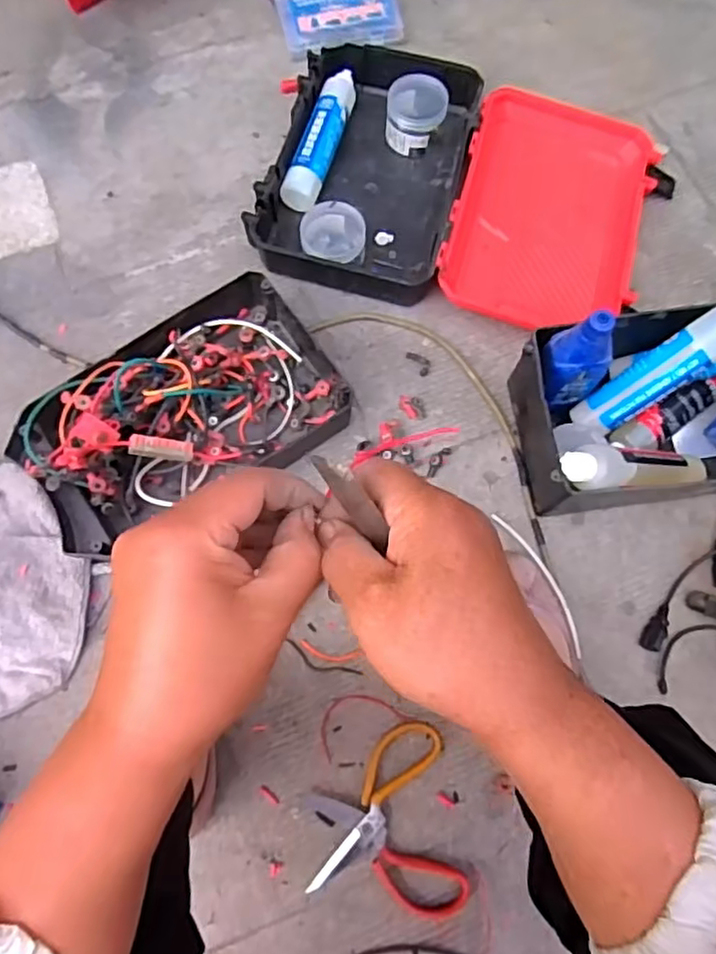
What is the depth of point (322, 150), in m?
0.89
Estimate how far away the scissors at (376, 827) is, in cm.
68.4
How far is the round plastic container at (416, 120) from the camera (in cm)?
92.5
